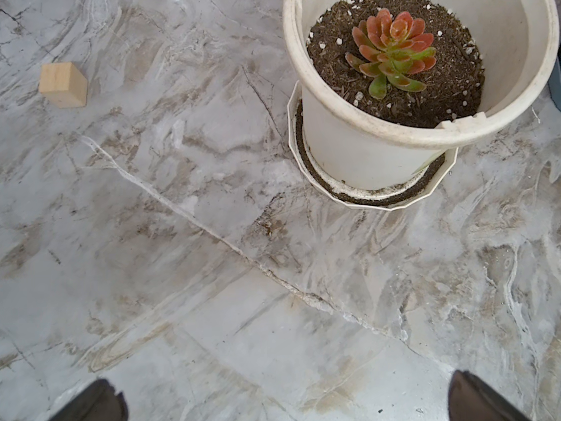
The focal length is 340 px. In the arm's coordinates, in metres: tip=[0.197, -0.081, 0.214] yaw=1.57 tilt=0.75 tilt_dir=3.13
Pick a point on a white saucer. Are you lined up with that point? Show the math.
White saucer: pixel (375, 197)
Going straight down, the gripper lands at: (284, 336)
Offset right in the picture ≈ 0.087 m
Offset up in the picture ≈ 0.115 m
Picture right, in the arm's axes = (cos(yaw), sin(yaw)) = (cos(1.57), sin(1.57)) = (0.001, 1.000)
Picture up, in the arm's axes = (-sin(yaw), cos(yaw)) = (-1.000, 0.001)
Move = offset right × picture right + offset up × picture up = 0.087 × (0.001, 1.000) + 0.115 × (-1.000, 0.001) = (-0.115, 0.087) m
New position = tip + move = (0.197, -0.081) + (-0.115, 0.087) = (0.082, 0.006) m
Length of the move = √((-0.115)² + 0.087²) = 0.144 m
Lined up (within 0.02 m)? 0.144 ≥ 0.02, so no
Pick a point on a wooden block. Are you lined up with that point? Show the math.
Wooden block: pixel (62, 83)
Going straight down, the gripper lands at: (284, 336)
Offset right in the picture ≈ -0.214 m
Offset up in the picture ≈ 0.220 m
Picture right, in the arm's axes = (cos(yaw), sin(yaw)) = (cos(1.57), sin(1.57)) = (0.001, 1.000)
Picture up, in the arm's axes = (-sin(yaw), cos(yaw)) = (-1.000, 0.001)
Move = offset right × picture right + offset up × picture up = -0.214 × (0.001, 1.000) + 0.220 × (-1.000, 0.001) = (-0.220, -0.214) m
New position = tip + move = (0.197, -0.081) + (-0.220, -0.214) = (-0.023, -0.295) m
Length of the move = √((-0.220)² + (-0.214)²) = 0.307 m
Lined up (within 0.02 m)? 0.307 ≥ 0.02, so no
